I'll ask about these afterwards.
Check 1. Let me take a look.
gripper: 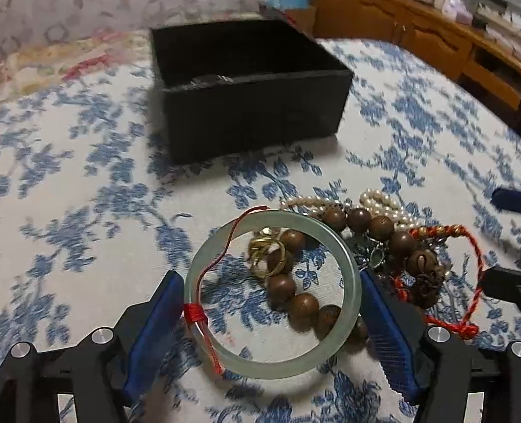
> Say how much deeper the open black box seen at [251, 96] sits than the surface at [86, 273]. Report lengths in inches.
Something like 1.3 inches.
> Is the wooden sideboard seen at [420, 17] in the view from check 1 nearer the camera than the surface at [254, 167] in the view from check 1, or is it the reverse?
The surface at [254, 167] in the view from check 1 sits closer.
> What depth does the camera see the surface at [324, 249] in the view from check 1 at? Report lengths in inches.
Depth: 6.4 inches.
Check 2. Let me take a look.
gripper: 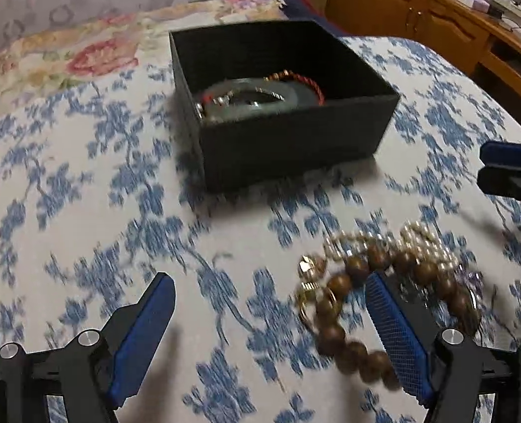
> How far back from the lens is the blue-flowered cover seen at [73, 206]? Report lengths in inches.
About 6.8 inches from the camera.
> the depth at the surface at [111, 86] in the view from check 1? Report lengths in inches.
I'd estimate 10.1 inches.
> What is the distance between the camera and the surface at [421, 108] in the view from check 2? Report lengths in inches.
Maybe 10.5 inches.
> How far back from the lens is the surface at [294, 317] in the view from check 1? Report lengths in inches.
It's 5.3 inches away.
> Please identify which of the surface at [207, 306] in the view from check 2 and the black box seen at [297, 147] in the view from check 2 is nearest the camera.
The surface at [207, 306] in the view from check 2 is closest.
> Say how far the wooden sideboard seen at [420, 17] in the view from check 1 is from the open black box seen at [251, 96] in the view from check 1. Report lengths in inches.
Estimated: 55.9 inches.
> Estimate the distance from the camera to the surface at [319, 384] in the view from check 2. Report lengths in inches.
5.0 inches or so.
